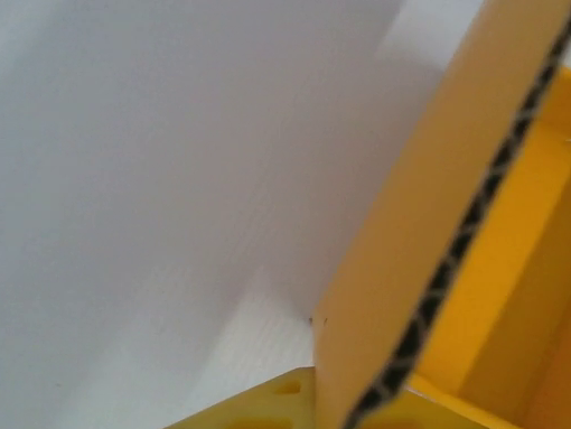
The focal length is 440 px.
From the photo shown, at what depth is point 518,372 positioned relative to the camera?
0.19m

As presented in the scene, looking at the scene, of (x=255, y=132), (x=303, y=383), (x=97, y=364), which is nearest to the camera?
(x=303, y=383)

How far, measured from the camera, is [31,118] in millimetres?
202

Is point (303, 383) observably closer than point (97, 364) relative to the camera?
Yes

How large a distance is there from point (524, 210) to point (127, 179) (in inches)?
7.31

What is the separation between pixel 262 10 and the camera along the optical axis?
0.735ft

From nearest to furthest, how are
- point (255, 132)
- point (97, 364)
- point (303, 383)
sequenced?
point (303, 383), point (97, 364), point (255, 132)

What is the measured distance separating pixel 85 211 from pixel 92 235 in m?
0.01

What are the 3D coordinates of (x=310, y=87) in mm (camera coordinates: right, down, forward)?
(13, -63, 220)

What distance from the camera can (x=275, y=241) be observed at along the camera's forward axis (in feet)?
0.67

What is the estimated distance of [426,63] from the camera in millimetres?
230

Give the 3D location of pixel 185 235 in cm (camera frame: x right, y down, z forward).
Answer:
(-4.5, 1.0, 20.1)

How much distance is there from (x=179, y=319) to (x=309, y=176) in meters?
0.09

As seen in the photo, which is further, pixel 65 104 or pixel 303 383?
pixel 65 104

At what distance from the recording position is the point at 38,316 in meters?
0.19

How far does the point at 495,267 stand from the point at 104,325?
6.97 inches

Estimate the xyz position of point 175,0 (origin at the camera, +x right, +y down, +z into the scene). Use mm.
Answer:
(-54, -104, 219)

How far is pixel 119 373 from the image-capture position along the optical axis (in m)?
0.19

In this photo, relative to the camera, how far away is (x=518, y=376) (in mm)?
190

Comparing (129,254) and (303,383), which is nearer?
(303,383)

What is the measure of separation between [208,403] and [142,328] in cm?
4.4

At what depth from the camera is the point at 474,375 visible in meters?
0.19

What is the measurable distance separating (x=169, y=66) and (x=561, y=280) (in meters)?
0.21
